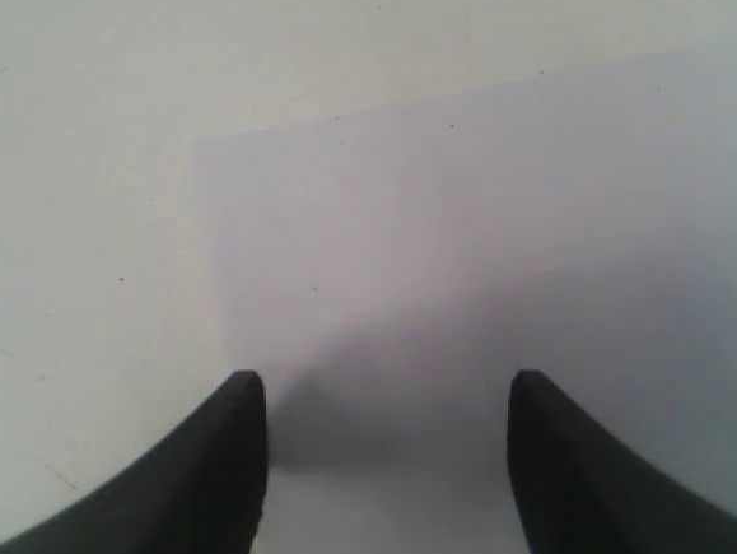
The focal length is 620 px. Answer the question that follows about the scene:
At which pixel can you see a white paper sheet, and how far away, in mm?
(483,265), 138 mm

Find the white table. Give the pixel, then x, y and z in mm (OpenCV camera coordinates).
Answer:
(77, 163), at (-64, -25, 139)

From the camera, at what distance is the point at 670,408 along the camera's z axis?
13.3cm

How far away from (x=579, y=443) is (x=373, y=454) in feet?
0.164

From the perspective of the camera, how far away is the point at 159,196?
0.138 metres

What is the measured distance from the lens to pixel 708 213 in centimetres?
14.3

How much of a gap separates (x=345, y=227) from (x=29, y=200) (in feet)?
0.223

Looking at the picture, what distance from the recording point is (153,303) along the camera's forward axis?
0.436ft

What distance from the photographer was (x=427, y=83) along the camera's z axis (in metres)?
0.147

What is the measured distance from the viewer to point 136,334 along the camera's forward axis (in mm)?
131

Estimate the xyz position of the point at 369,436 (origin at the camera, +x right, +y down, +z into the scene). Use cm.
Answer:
(0.0, 3.2, 12.9)

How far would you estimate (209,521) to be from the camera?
0.288 ft

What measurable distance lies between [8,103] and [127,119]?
2.7 centimetres

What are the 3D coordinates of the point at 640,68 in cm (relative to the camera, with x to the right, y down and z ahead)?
(6.6, -5.1, 15.1)

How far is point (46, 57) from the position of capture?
14.4 cm

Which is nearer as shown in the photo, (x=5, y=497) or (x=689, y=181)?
(x=5, y=497)

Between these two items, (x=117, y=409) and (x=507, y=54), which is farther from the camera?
(x=507, y=54)

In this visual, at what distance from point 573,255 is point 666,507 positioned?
0.240ft
